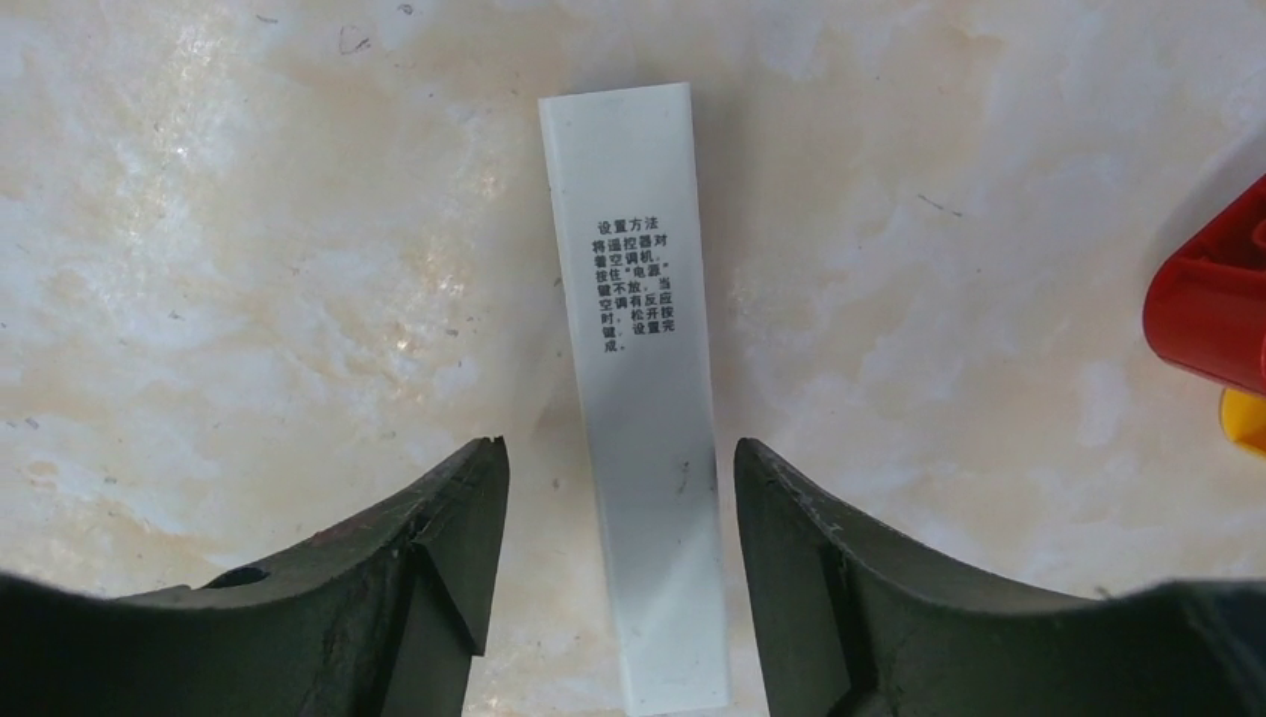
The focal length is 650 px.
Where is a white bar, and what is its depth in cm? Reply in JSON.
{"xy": [617, 133], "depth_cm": 12.2}
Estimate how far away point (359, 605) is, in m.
0.068
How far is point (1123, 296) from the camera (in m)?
0.164
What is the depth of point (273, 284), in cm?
15.3
